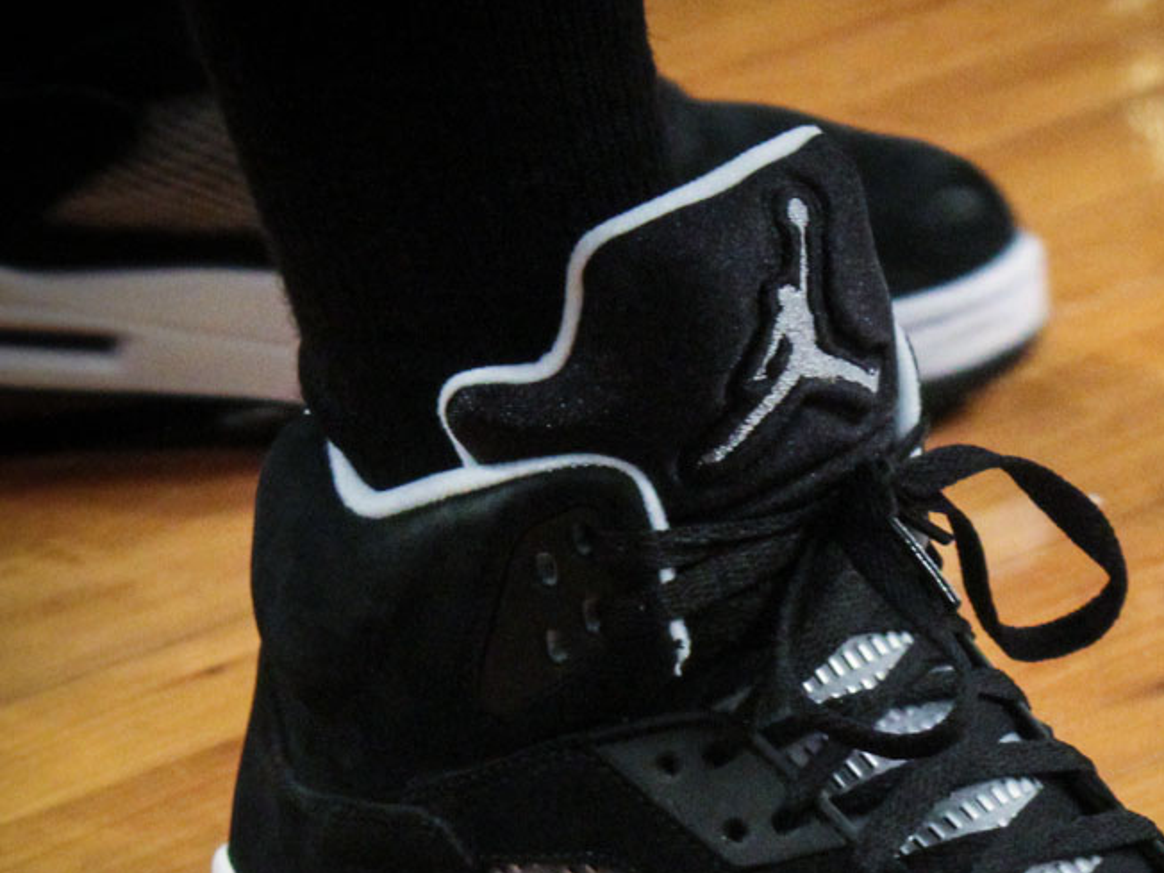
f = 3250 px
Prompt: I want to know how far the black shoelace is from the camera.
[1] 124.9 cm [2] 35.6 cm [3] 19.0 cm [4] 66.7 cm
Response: [4] 66.7 cm

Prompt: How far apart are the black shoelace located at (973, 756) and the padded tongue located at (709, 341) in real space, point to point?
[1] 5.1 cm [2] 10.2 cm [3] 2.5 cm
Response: [2] 10.2 cm

